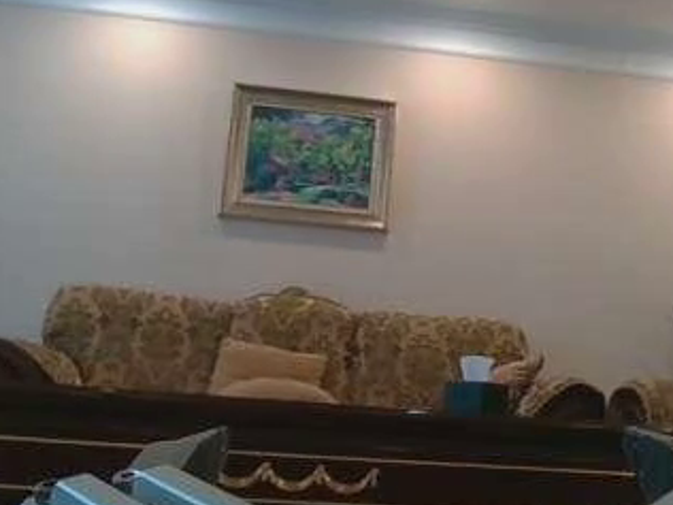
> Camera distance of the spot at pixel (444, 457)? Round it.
172 cm
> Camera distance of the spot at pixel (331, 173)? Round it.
409 cm
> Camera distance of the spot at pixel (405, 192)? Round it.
410 cm
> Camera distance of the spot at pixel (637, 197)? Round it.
419 cm
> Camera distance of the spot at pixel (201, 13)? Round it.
419 cm
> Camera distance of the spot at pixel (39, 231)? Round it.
392 cm
